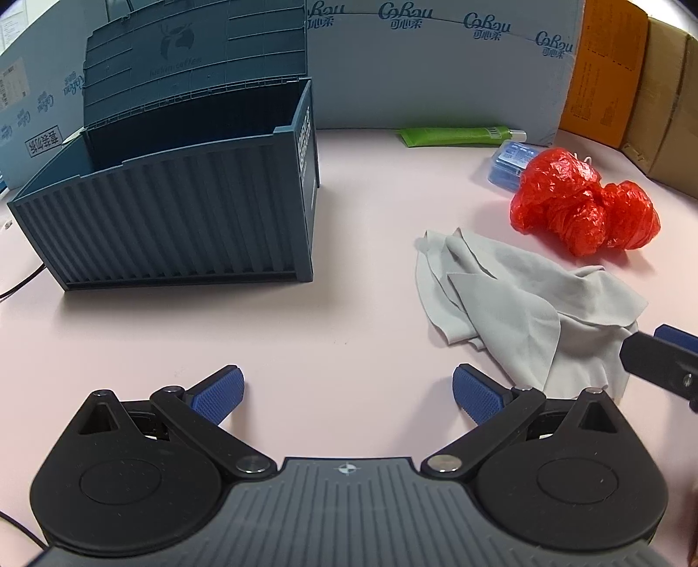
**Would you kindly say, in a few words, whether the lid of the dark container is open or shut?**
It is open.

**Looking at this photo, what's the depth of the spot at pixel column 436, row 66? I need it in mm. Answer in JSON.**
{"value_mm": 277}

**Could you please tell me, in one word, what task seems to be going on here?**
Tidying

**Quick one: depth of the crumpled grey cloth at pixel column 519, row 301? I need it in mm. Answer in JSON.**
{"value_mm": 156}

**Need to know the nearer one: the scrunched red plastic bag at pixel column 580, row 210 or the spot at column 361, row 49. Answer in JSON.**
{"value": "scrunched red plastic bag at pixel column 580, row 210"}

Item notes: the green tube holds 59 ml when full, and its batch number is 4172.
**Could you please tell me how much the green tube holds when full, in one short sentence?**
The green tube holds 59 ml when full.

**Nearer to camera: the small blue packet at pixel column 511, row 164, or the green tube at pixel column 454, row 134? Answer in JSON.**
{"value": "small blue packet"}

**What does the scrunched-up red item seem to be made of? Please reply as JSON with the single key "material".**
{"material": "plastic"}

